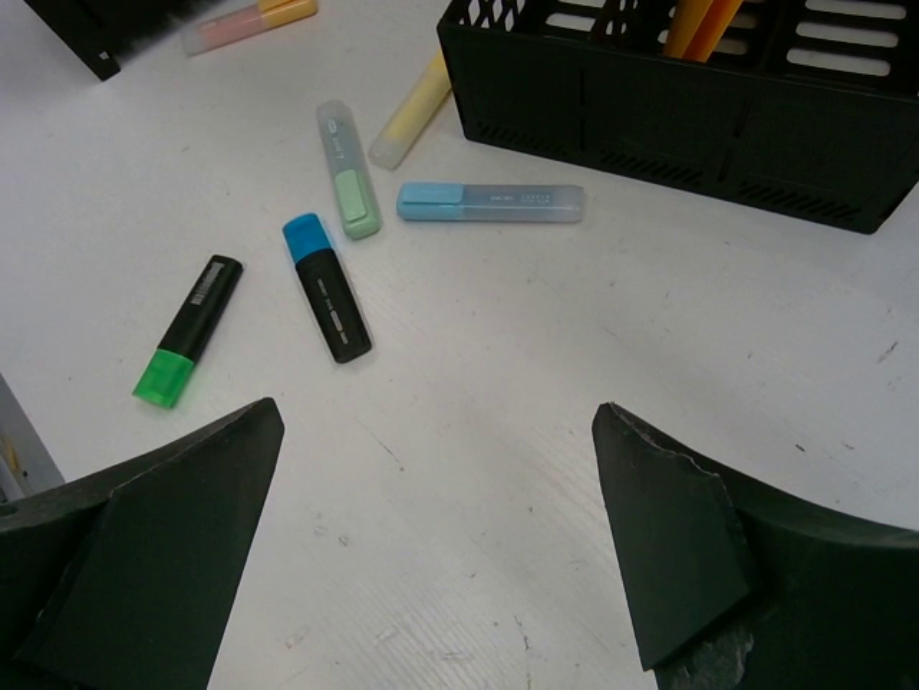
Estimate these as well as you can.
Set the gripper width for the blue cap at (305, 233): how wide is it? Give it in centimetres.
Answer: roughly 2.5cm
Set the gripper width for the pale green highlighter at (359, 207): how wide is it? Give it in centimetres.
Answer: roughly 2.3cm
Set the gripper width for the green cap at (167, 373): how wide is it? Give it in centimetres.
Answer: roughly 2.5cm
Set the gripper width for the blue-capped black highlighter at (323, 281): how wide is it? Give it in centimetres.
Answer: roughly 2.6cm
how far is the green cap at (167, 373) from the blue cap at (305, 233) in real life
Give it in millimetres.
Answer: roughly 121mm
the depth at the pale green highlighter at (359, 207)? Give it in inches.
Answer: roughly 14.2in
